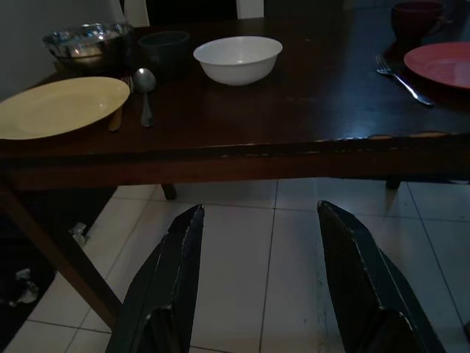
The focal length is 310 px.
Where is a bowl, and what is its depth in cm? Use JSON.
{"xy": [242, 55], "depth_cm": 56.1}
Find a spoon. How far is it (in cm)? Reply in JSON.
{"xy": [144, 80], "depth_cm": 49.9}
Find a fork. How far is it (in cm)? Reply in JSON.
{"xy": [384, 69], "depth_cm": 50.3}
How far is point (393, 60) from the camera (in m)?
0.530
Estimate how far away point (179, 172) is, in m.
0.403
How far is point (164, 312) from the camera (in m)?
0.067
